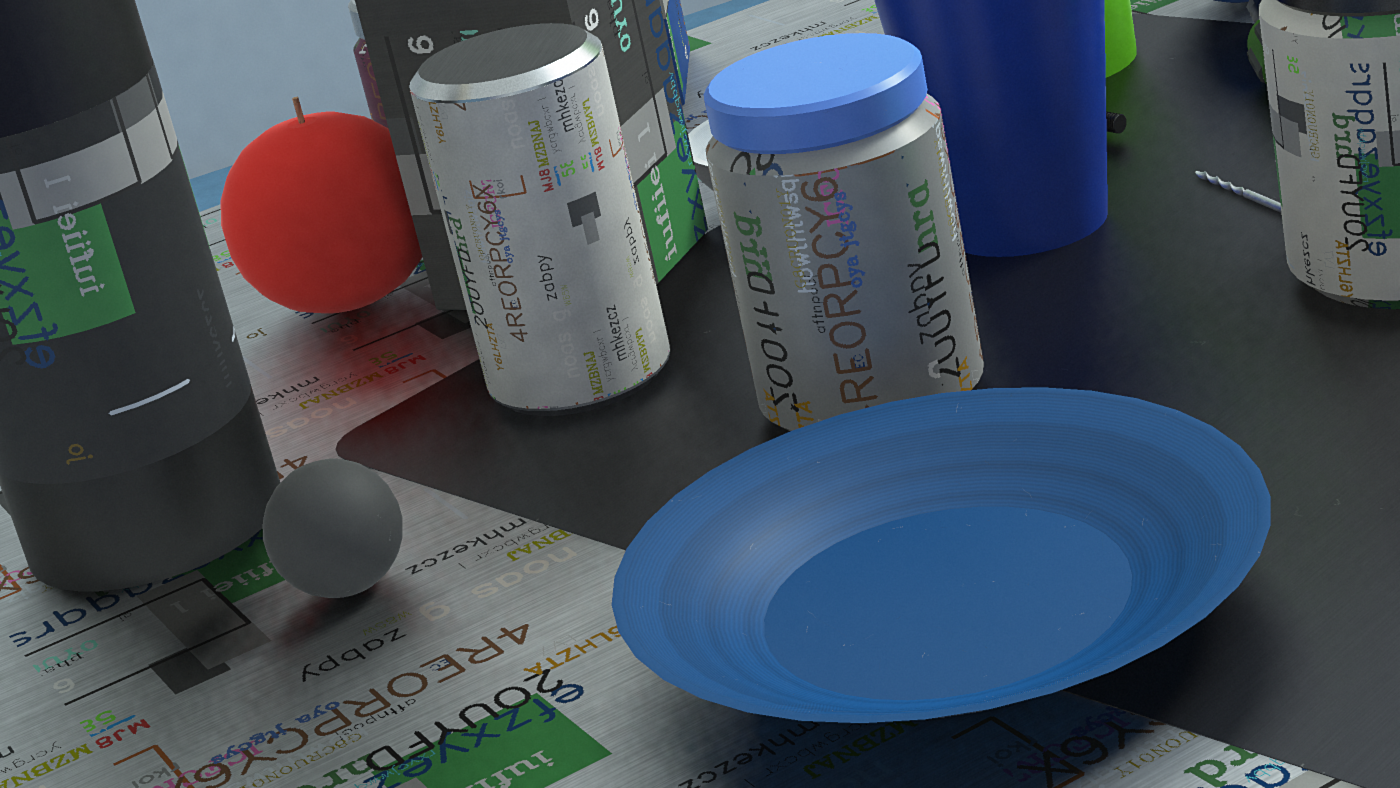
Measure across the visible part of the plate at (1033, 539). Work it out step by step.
True size: about 18.0 cm
Opposite edges: (613, 610), (1269, 500)
Size in pixels = sqrt((1269 - 613)^2 + (610 - 500)^2) = 665 px
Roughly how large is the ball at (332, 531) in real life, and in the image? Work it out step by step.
True size: about 4.2 cm
Opposite edges: (332, 459), (332, 597)
Size in pixels = 597 - 459 = 138 px
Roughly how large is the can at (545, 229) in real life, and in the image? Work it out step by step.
True size: about 13.3 cm
Opposite edges: (496, 31), (591, 409)
Size in pixels = sqrt((591 - 496)^2 + (409 - 31)^2) = 390 px
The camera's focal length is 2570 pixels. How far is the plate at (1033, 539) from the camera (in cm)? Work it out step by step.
Distance = focal length * true size / size in pixels = 2570 * 18.0 / 665 = 69.6 cm
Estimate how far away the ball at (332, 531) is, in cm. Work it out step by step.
Distance = focal length * true size / size in pixels = 2570 * 4.2 / 138 = 78.2 cm
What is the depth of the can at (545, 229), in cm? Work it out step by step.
Distance = focal length * true size / size in pixels = 2570 * 13.3 / 390 = 87.6 cm
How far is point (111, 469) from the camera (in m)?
0.81
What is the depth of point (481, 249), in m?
0.86
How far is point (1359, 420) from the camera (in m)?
0.77
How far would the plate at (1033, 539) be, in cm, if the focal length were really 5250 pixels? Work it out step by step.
Distance = focal length * true size / size in pixels = 5250 * 18.0 / 665 = 142.1 cm
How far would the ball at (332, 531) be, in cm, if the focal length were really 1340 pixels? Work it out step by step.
Distance = focal length * true size / size in pixels = 1340 * 4.2 / 138 = 40.8 cm
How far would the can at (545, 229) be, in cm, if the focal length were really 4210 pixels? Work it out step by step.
Distance = focal length * true size / size in pixels = 4210 * 13.3 / 390 = 143.6 cm
